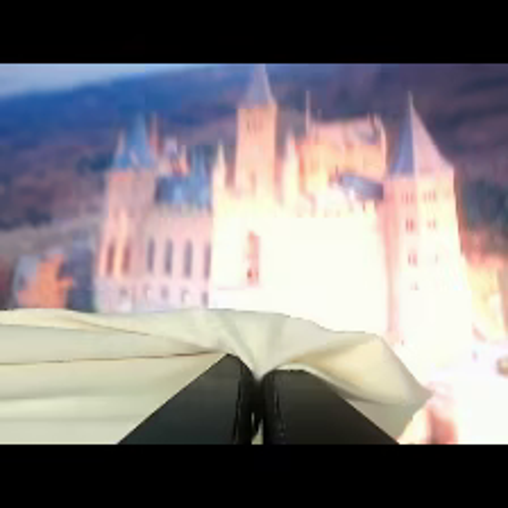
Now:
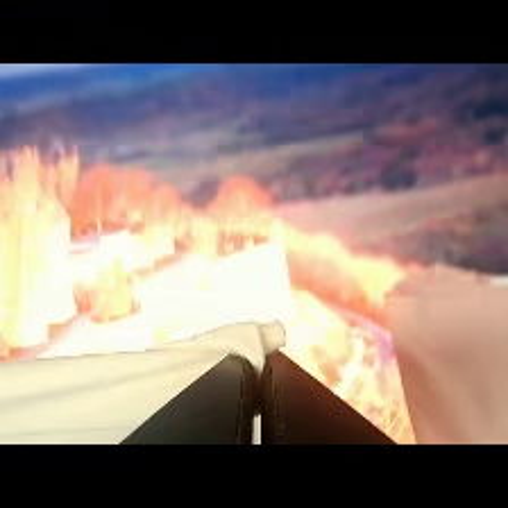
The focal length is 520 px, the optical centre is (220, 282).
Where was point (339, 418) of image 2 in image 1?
on the gripper
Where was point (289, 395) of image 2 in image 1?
on the gripper
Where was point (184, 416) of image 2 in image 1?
on the gripper
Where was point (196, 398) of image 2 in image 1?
on the gripper
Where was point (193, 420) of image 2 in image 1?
on the gripper
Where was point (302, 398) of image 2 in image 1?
on the gripper
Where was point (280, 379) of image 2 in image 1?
on the gripper
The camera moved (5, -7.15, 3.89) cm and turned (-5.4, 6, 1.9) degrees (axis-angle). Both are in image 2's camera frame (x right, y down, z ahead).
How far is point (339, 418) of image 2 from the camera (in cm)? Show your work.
Same point in image 1: it moves with the camera, so can't triangulate
Depth by eye ≈ 11.1 cm
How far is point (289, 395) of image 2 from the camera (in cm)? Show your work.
Same point in image 1: it moves with the camera, so can't triangulate
Depth by eye ≈ 12.7 cm
